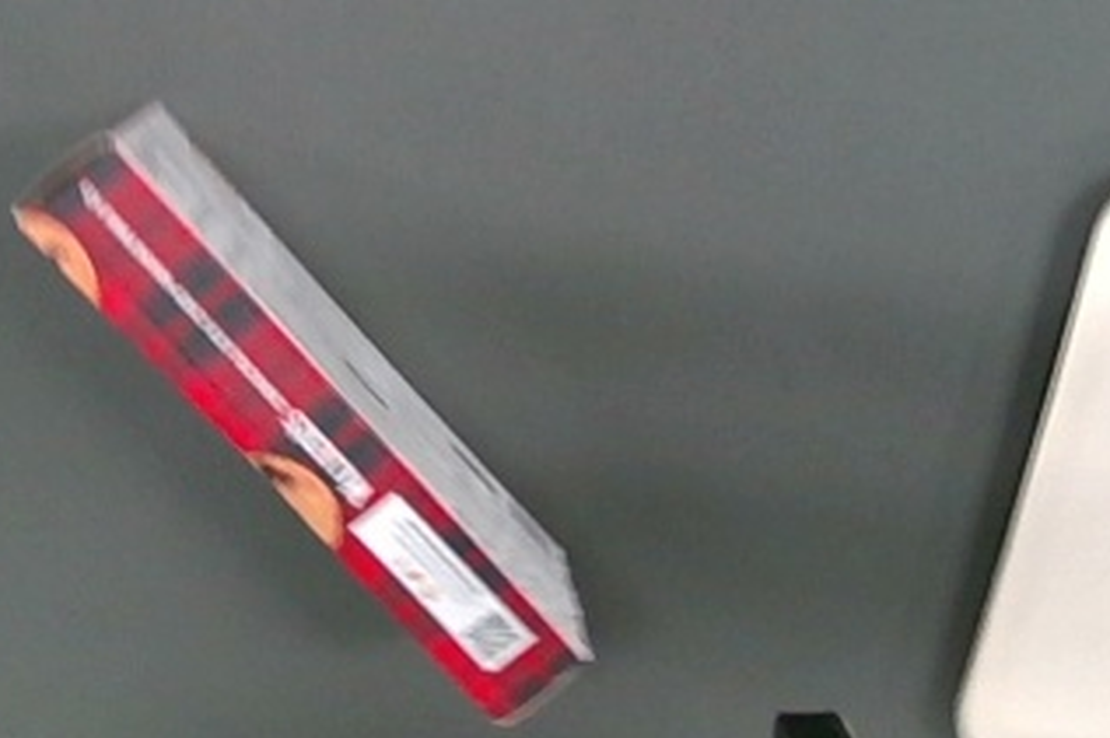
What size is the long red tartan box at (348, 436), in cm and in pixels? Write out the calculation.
Actual span ≈ 23.7 cm
Endpoints: (75, 153), (573, 669)
Span in pixels = sqrt((573 - 75)^2 + (669 - 153)^2) = 717 px
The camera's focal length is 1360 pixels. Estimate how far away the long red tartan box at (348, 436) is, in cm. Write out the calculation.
Distance = focal length * actual span / span in pixels = 1360 * 23.7 / 717 = 45.0 cm
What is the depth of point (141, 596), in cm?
54.2
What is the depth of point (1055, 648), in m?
0.55
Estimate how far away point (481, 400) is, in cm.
52.7
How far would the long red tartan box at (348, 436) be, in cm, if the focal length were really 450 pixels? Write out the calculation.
Distance = focal length * actual span / span in pixels = 450 * 23.7 / 717 = 14.9 cm
